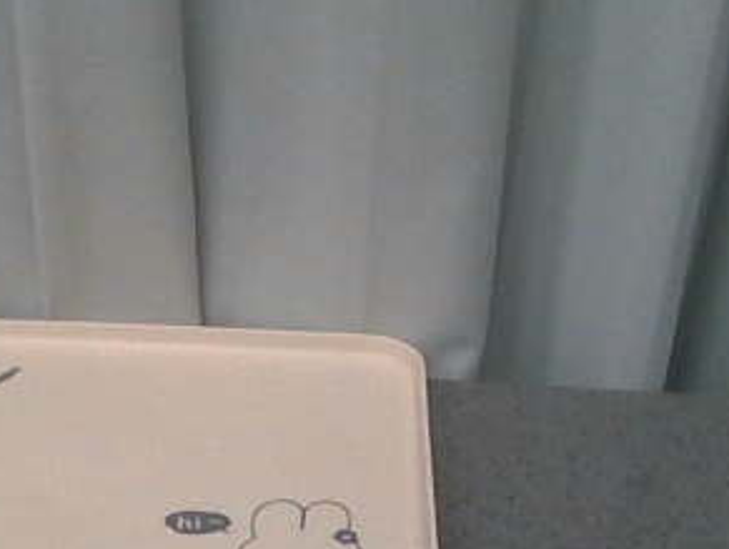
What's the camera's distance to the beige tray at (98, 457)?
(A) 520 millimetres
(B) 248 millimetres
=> (A) 520 millimetres
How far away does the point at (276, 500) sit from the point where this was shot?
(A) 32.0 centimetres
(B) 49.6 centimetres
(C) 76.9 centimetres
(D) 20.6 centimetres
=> (B) 49.6 centimetres
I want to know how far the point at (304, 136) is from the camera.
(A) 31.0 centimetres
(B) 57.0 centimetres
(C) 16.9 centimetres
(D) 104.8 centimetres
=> (B) 57.0 centimetres
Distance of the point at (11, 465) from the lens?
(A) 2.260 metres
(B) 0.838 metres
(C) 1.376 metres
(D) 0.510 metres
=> (D) 0.510 metres
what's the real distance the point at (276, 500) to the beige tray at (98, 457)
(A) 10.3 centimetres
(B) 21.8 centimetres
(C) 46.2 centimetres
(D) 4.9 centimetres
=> (A) 10.3 centimetres
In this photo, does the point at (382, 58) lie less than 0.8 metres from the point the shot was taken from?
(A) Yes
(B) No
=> (A) Yes
